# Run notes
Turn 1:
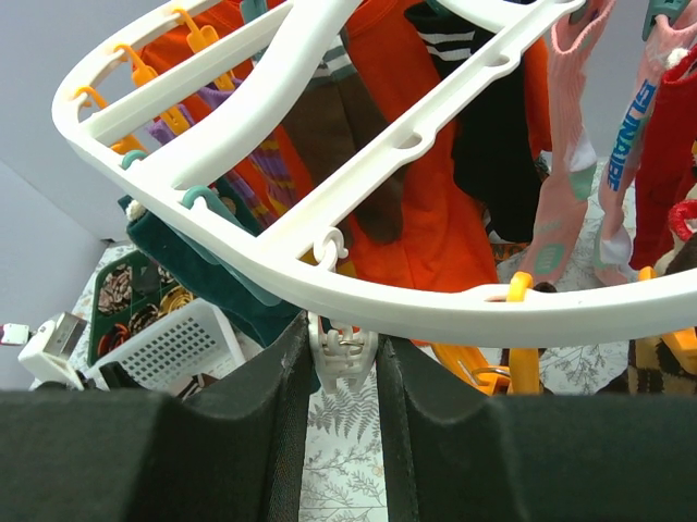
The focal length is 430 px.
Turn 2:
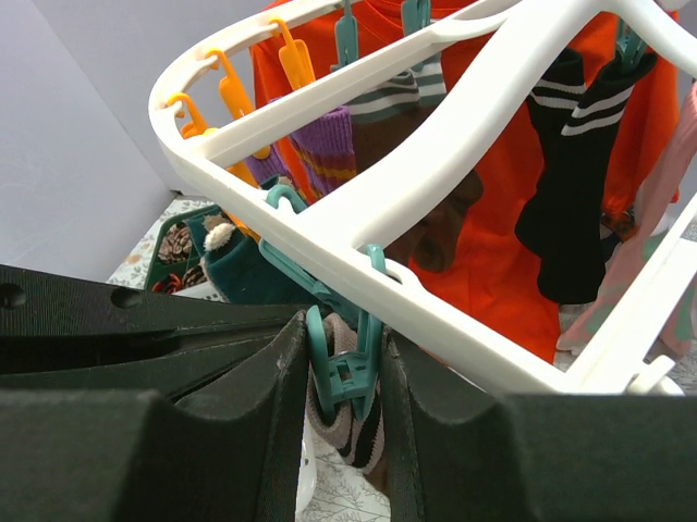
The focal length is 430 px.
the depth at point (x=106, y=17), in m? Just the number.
0.743
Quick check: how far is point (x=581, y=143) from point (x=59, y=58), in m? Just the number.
0.913
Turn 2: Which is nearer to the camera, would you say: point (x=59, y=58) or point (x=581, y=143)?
point (x=581, y=143)
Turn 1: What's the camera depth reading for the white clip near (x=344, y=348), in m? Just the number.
0.125
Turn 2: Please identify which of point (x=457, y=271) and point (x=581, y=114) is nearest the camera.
point (x=581, y=114)
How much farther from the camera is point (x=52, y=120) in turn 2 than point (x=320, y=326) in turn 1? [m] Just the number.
0.678
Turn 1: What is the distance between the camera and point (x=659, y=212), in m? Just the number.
0.324
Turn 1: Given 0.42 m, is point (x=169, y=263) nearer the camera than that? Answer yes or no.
Yes
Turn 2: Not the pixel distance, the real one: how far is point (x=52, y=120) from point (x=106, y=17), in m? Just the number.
0.218
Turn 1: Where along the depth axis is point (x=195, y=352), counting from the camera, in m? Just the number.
0.660
